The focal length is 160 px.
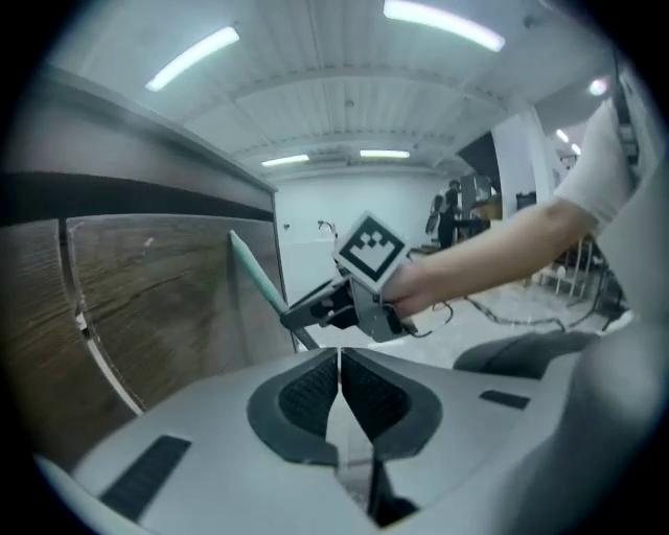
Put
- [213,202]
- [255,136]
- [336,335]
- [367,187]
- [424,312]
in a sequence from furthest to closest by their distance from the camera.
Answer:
[367,187]
[255,136]
[424,312]
[336,335]
[213,202]

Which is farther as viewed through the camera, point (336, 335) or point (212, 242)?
point (336, 335)

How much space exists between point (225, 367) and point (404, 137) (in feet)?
14.238

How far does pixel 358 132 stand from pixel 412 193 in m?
2.569

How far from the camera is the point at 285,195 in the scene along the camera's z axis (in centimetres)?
466.9

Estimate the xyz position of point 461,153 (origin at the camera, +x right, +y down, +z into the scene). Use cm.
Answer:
(307.2, -288.2, 280.4)

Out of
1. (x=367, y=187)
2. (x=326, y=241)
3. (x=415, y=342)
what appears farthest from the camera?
(x=367, y=187)

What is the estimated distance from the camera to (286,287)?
1.875 m

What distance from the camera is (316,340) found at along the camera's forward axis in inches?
36.68

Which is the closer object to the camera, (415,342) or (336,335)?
(415,342)

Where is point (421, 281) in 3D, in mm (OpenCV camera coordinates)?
(100, 16, 176)

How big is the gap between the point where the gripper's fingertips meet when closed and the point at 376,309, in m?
0.070

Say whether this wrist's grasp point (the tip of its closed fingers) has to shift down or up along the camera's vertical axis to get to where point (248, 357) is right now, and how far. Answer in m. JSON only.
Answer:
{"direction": "down", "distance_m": 0.100}

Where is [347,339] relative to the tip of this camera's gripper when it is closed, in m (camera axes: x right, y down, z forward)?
(0.050, 0.385, 0.818)

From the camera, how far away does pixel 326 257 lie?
175.8 cm

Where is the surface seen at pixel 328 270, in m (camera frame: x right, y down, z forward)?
(-0.107, 0.020, 1.788)

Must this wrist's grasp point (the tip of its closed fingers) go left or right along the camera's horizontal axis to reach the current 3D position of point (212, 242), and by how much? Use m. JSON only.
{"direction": "left", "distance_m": 0.174}

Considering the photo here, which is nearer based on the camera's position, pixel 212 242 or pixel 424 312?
pixel 212 242

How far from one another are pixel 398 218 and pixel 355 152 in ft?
7.656

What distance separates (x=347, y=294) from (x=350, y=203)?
16.088ft

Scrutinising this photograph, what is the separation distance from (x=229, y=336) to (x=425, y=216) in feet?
18.230

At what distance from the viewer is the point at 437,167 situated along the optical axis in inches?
150.48

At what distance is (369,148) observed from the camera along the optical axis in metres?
3.480

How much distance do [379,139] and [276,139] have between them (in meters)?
2.296

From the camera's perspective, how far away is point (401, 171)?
4310 mm

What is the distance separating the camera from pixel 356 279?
6.54 inches

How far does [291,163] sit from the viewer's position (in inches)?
156.38
